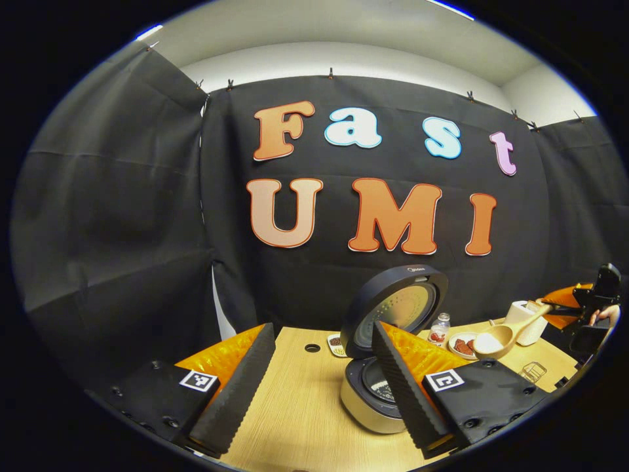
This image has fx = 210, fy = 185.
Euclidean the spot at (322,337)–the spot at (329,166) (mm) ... 751
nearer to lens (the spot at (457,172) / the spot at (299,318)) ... spot at (457,172)
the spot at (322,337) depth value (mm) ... 737
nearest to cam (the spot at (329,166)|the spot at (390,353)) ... spot at (390,353)
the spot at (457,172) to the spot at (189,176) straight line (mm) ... 1115
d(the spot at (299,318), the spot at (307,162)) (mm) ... 742
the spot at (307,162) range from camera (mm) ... 767
